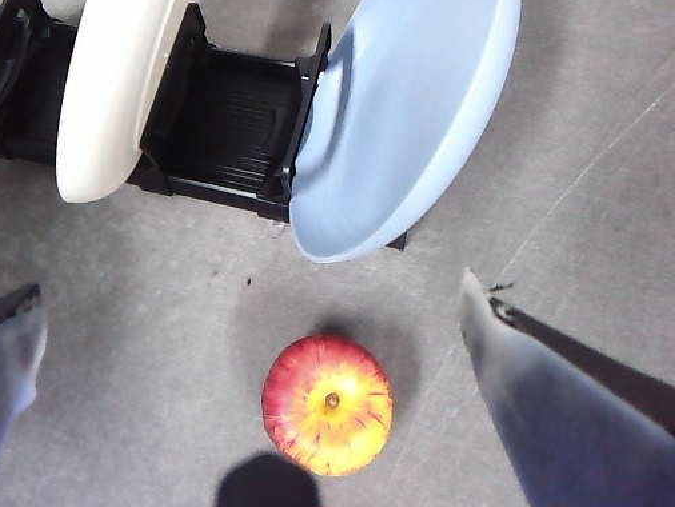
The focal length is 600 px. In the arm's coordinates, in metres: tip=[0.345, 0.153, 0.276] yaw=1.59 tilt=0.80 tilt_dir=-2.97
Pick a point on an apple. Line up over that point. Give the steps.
Apple: at (327, 402)
Where the gripper would land: (311, 388)
Error right in the picture ≈ 0.008 m
Error up in the picture ≈ -0.007 m
Picture right, in the arm's axes = (cos(yaw), sin(yaw)) = (cos(1.59), sin(1.59)) = (-0.019, 1.000)
Picture up, in the arm's axes = (-sin(yaw), cos(yaw)) = (-1.000, -0.019)
Move = error right × picture right + error up × picture up = 0.008 × (-0.019, 1.000) + (-0.007) × (-1.000, -0.019) = (0.007, 0.008) m
Goal = tip + move = (0.345, 0.153) + (0.007, 0.008) = (0.352, 0.161) m
Length of the move = √(0.007² + 0.008²) = 0.011 m
Lined up already (within 0.02 m)? 0.011 < 0.02, so yes
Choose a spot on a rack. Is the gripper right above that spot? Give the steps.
Rack: at (222, 128)
Where the gripper would land: (311, 388)
Error right in the picture ≈ -0.063 m
Error up in the picture ≈ 0.182 m
Picture right, in the arm's axes = (cos(yaw), sin(yaw)) = (cos(1.59), sin(1.59)) = (-0.019, 1.000)
Picture up, in the arm's axes = (-sin(yaw), cos(yaw)) = (-1.000, -0.019)
Move = error right × picture right + error up × picture up = -0.063 × (-0.019, 1.000) + 0.182 × (-1.000, -0.019) = (-0.181, -0.066) m
Goal = tip + move = (0.345, 0.153) + (-0.181, -0.066) = (0.164, 0.087) m
Length of the move = √((-0.181)² + (-0.066)²) = 0.193 m
Lined up (within 0.02 m)? 0.193 ≥ 0.02, so no
